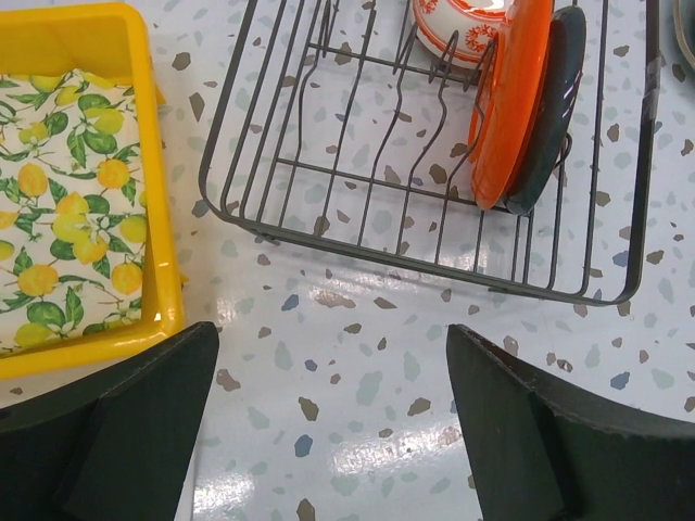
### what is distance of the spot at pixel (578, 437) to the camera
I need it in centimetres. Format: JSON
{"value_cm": 6.4}

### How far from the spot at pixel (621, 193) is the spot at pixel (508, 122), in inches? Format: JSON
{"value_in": 8.1}

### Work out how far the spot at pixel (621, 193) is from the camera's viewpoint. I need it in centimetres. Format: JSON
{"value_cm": 37.6}

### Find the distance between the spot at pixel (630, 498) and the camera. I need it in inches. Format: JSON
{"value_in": 2.2}

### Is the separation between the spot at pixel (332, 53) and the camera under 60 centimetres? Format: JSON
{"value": true}

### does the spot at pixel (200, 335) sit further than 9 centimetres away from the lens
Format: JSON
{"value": true}

